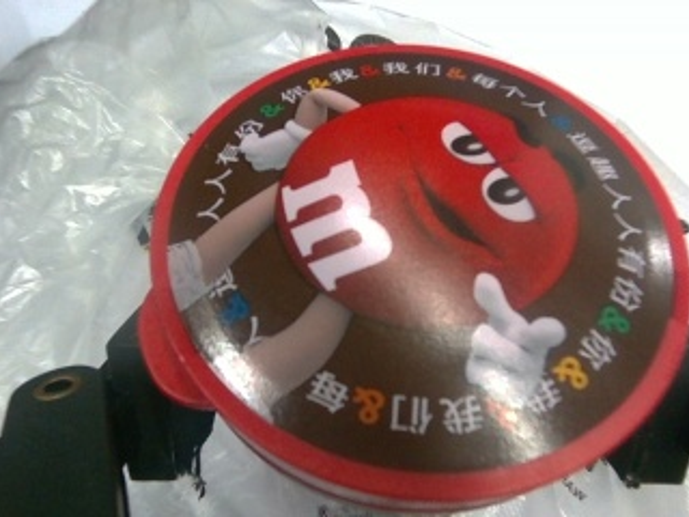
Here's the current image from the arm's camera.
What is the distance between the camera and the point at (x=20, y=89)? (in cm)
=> 15.4 cm
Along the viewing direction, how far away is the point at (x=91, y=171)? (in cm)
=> 15.1 cm
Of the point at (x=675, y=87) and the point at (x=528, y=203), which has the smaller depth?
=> The point at (x=528, y=203)
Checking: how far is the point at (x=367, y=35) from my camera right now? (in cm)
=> 19.6 cm
